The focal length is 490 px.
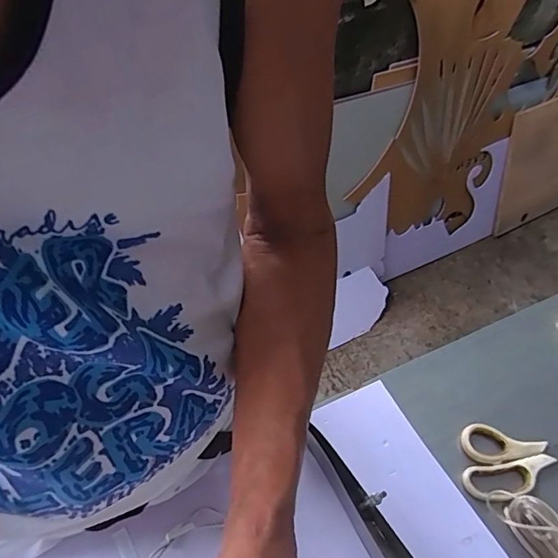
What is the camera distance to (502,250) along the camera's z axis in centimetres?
178.0

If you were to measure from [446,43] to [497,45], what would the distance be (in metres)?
0.21

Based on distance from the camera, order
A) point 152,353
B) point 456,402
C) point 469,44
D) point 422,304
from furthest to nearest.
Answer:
point 422,304 → point 469,44 → point 456,402 → point 152,353

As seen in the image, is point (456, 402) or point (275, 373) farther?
point (456, 402)

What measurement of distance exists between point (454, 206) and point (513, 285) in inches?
13.67

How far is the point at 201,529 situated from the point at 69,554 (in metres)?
0.12

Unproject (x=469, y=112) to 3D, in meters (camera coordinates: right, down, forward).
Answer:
(0.532, -0.463, 1.412)

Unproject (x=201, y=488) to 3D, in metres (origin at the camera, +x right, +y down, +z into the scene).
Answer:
(-0.076, 0.204, 0.461)

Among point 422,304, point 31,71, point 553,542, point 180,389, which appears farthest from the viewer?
point 422,304

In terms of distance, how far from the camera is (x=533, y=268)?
68.63 inches

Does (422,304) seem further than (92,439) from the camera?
Yes

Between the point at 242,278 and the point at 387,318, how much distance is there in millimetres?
1238

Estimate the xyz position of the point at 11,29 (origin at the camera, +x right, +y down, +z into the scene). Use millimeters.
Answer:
(-87, -80, 160)

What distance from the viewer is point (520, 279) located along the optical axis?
67.47 inches

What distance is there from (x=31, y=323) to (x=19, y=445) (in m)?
0.08

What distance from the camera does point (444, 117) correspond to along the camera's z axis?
137.2 cm

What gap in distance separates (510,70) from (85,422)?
1.54 metres

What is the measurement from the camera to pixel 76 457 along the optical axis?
0.929ft

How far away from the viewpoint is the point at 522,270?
1745 mm

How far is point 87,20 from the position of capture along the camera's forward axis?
175mm

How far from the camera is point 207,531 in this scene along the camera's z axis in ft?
1.45

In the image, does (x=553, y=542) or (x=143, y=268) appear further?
(x=553, y=542)

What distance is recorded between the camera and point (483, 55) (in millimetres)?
1339
